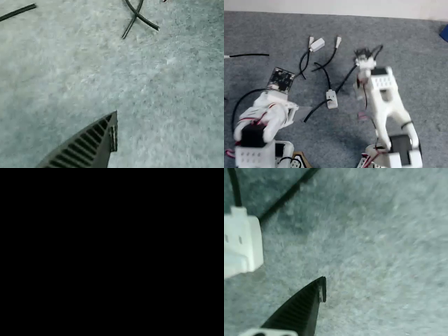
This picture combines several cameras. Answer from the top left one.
camera to pixel (208, 90) distance pls
Give it in cm. A rough figure will do. Return JSON.
=> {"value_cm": 23}
Could you estimate how far pixel (79, 36) is from the camera? Give it in cm. A rough figure will do. Return JSON.
=> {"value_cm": 29}
Work out how far pixel (92, 82) is from the camera's viewpoint. Give it in cm. A rough figure will do. Return JSON.
=> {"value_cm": 27}
Looking at this photo, what's the depth of pixel (104, 52)? Give it in cm. A rough figure will do. Return JSON.
=> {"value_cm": 27}
Which is farther out, pixel (202, 74) or pixel (16, 10)? Return JSON.
=> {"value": "pixel (16, 10)"}
How far away from the viewer does pixel (154, 56) sit? Give it in cm. A rough figure will do. Return JSON.
=> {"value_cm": 25}
